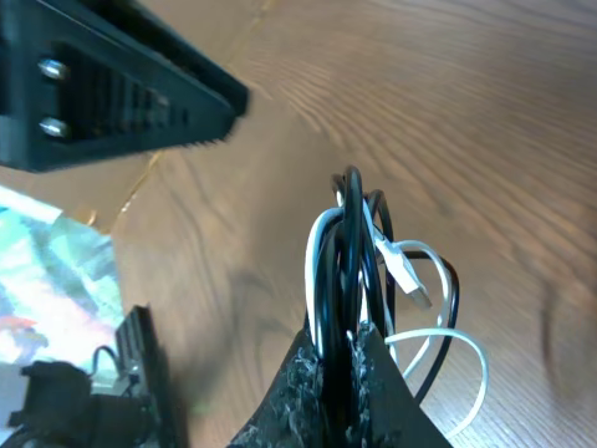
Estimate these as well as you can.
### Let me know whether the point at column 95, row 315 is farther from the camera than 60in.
nope

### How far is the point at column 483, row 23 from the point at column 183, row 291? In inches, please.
20.5in

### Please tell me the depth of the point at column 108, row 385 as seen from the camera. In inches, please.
21.4in

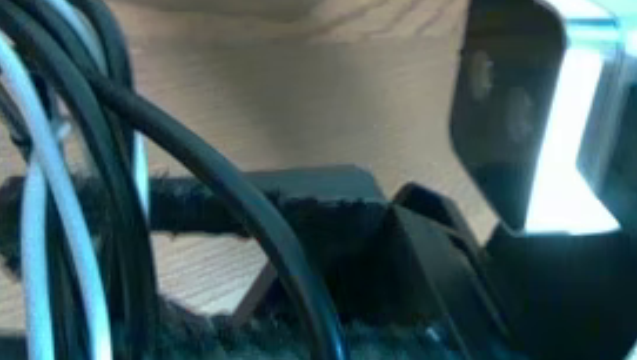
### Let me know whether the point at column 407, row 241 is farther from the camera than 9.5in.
nope

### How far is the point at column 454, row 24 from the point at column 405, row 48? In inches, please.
3.5in

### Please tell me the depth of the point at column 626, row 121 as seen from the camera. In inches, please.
4.8in

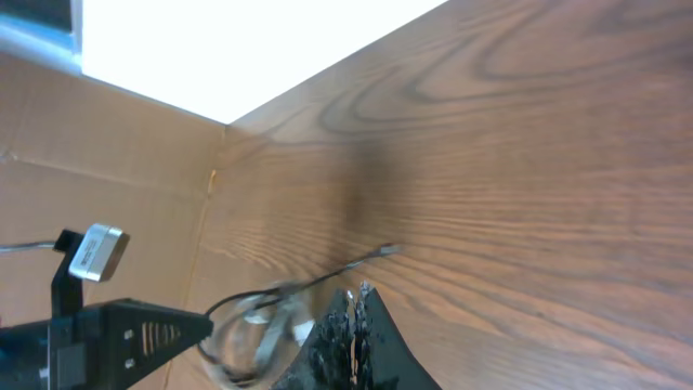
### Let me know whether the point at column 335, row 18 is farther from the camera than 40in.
nope

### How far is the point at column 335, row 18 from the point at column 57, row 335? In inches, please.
17.9in

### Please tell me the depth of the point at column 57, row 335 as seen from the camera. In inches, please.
9.4in

